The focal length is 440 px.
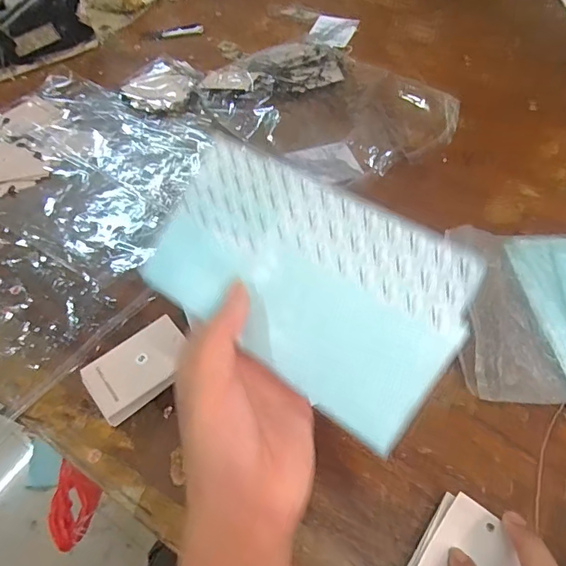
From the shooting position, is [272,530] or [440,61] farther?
[440,61]

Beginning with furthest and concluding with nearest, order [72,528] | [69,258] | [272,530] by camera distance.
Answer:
[72,528] → [69,258] → [272,530]

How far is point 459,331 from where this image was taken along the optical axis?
187 millimetres

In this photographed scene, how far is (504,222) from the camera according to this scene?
45.9 cm

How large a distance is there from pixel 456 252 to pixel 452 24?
685mm

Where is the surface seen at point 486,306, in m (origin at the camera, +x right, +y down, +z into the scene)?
(0.167, 0.019, 0.362)

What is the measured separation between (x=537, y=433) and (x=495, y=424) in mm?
30

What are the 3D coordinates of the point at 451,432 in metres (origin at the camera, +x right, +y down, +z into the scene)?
(0.128, 0.113, 0.334)

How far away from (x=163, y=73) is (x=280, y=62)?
0.169 metres

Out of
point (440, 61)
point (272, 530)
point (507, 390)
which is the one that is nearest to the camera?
point (272, 530)

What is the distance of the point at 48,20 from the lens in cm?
65.6

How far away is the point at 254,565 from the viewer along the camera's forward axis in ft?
0.659

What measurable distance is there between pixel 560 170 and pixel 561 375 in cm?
27.2

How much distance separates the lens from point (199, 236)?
24.3 cm

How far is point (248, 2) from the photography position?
2.589 ft

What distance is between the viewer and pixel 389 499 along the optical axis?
0.306m

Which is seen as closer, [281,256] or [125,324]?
[281,256]

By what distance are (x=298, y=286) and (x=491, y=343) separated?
21.3 cm

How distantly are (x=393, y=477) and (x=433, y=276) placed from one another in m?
0.188

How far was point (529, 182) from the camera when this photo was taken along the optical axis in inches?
19.37

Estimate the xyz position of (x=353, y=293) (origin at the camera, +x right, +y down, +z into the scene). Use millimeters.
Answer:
(33, 5, 207)

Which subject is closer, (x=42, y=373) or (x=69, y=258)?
(x=42, y=373)

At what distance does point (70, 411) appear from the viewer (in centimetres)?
35.2
